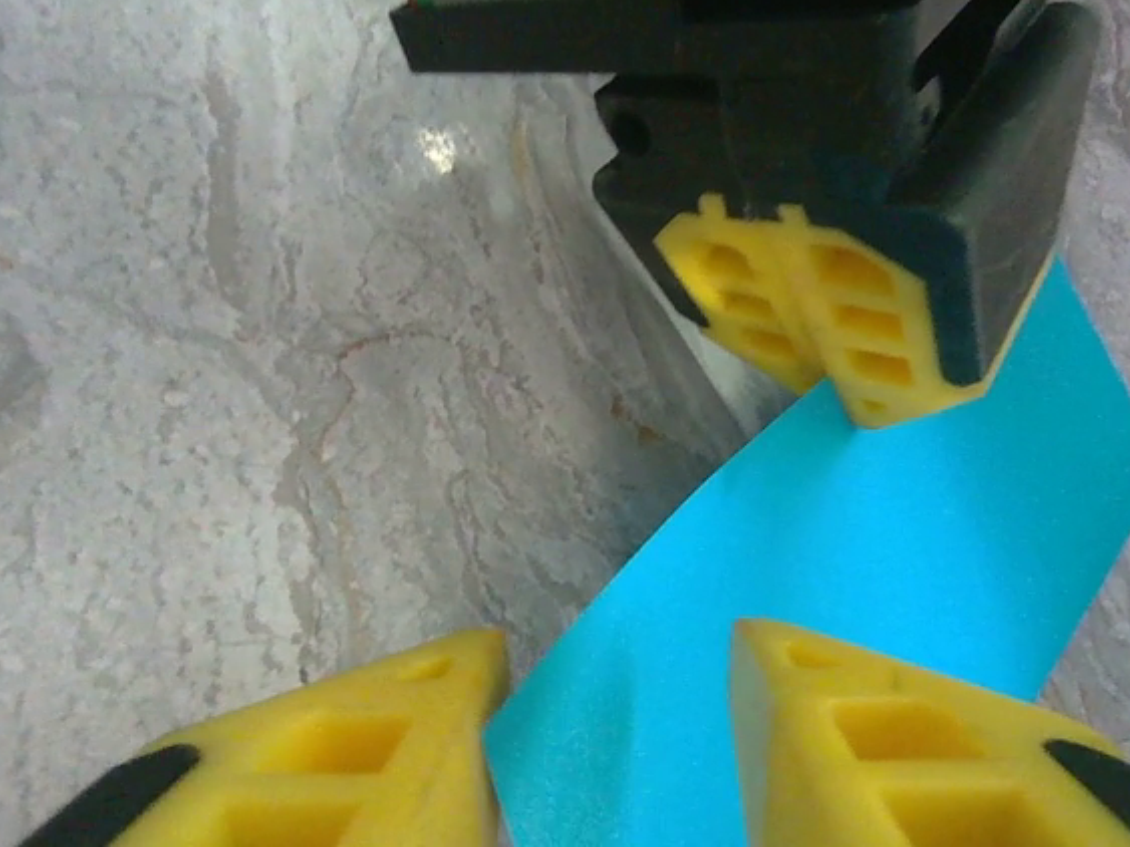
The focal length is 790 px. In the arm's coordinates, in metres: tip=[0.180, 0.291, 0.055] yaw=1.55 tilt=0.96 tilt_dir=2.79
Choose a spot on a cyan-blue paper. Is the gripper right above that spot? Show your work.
Cyan-blue paper: pixel (952, 540)
Spot straight below the gripper: (515, 685)
Error right in the picture ≈ 0.084 m
Error up in the picture ≈ 0.027 m
Picture right, in the arm's axes = (cos(yaw), sin(yaw)) = (cos(1.55), sin(1.55)) = (0.021, 1.000)
Picture up, in the arm's axes = (-sin(yaw), cos(yaw)) = (-1.000, 0.021)
Move = error right × picture right + error up × picture up = 0.084 × (0.021, 1.000) + 0.027 × (-1.000, 0.021) = (-0.025, 0.085) m
New position = tip + move = (0.180, 0.291) + (-0.025, 0.085) = (0.155, 0.376) m
Length of the move = √((-0.025)² + 0.085²) = 0.089 m
Lined up (within 0.02 m)? 0.089 ≥ 0.02, so no
